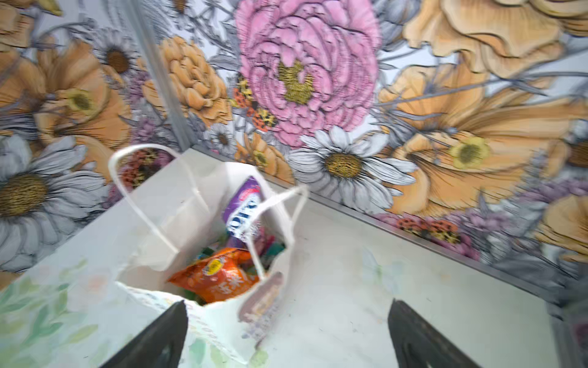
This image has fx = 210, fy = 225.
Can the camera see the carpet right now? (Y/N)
N.
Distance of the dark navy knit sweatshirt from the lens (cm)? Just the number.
Not in frame.
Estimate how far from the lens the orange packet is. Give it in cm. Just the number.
27.8
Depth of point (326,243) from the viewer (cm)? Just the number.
54.8
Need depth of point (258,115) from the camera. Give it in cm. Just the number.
59.3
